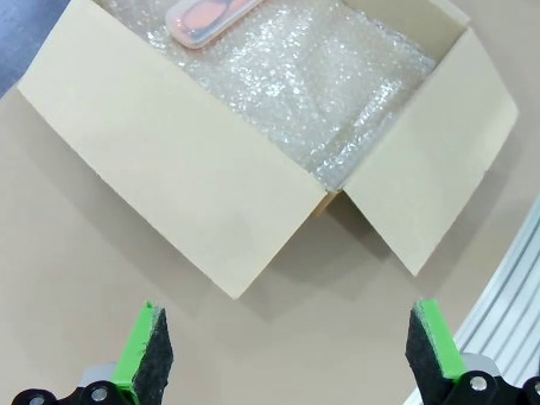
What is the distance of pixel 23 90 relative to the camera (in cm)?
41.8

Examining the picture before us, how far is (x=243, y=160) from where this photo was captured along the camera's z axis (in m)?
0.366

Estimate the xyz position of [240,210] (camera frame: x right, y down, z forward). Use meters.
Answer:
(-0.026, 0.007, 0.370)

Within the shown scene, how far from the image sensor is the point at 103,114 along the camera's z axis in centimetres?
39.4

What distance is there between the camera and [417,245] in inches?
15.22

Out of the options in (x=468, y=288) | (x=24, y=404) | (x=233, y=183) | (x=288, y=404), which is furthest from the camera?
(x=468, y=288)

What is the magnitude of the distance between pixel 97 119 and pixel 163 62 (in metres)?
0.087

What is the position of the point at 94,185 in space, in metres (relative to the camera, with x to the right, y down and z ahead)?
(-0.194, -0.018, 0.448)

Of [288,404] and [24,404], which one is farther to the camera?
[288,404]

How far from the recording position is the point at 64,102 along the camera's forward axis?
404 millimetres

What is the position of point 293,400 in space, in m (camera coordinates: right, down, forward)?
(0.024, 0.203, 0.409)

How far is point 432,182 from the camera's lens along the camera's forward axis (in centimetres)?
38.8

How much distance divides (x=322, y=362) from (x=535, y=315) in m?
0.410

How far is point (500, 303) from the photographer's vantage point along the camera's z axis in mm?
586

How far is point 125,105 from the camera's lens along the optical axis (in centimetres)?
38.8

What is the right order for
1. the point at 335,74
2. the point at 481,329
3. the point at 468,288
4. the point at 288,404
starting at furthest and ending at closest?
the point at 481,329
the point at 335,74
the point at 468,288
the point at 288,404

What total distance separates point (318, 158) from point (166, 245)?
185 mm

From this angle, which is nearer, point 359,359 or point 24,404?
point 24,404

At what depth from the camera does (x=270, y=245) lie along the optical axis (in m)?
0.367

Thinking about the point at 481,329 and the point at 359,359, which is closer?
the point at 359,359

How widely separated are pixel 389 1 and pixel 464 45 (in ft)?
0.381

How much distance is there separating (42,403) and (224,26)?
46.6 centimetres

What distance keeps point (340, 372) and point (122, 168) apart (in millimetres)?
298
